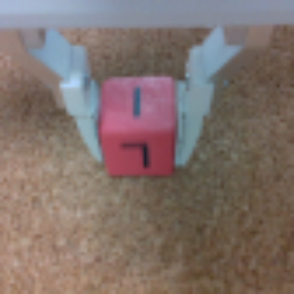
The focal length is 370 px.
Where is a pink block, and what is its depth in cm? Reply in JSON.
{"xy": [138, 120], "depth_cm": 16.8}
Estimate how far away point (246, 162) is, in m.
0.186
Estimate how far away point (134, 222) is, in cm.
17.6
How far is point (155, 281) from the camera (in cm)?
15.9
